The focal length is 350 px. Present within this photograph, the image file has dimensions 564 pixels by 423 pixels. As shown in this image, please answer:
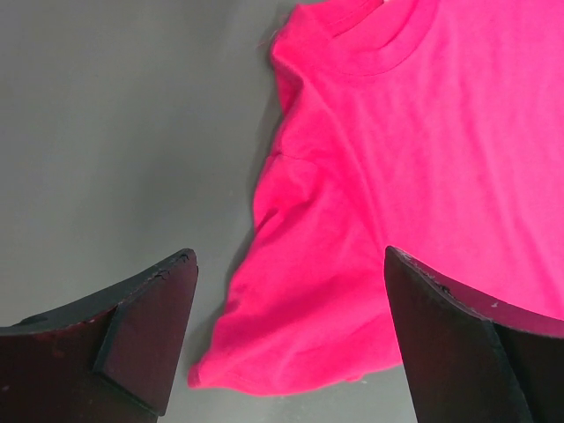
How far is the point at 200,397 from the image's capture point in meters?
0.23

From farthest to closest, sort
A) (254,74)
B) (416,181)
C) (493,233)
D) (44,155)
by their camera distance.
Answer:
(493,233) → (416,181) → (254,74) → (44,155)

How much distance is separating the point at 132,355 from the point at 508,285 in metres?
0.33

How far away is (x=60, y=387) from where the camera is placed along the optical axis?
64 millimetres

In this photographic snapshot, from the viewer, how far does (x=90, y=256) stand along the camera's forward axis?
21.4 cm

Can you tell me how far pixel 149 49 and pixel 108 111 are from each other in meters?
0.05

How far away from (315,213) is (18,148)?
192 millimetres

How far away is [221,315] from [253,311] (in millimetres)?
22

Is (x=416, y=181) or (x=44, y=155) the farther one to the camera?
(x=416, y=181)

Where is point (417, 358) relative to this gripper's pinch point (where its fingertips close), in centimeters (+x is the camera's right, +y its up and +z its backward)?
(4.1, -2.7, 4.0)

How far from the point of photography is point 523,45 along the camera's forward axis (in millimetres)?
324

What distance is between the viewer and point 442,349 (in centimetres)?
9.0

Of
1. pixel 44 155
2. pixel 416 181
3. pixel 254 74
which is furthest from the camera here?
pixel 416 181

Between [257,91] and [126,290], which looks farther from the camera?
[257,91]

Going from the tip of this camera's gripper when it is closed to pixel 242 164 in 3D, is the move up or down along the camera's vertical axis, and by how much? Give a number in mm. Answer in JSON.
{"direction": "up", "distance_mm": 53}

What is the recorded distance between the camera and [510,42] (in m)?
0.32

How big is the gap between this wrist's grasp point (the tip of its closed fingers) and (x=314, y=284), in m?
0.11

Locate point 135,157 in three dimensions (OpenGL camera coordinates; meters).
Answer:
(-0.099, 0.036, -0.223)

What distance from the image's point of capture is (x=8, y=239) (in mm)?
202

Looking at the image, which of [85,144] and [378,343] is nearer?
[85,144]

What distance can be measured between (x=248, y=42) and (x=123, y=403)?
0.23m

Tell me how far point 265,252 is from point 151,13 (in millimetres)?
178

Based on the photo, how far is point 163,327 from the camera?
11.1cm

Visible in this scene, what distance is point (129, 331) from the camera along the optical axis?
0.289 feet

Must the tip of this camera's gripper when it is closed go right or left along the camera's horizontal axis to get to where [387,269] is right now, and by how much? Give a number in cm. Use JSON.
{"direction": "right", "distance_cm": 4.1}

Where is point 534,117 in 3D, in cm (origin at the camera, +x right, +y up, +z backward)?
(23.8, 9.1, -32.6)

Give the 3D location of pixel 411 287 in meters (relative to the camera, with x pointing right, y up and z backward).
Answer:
(0.041, -0.025, -0.113)
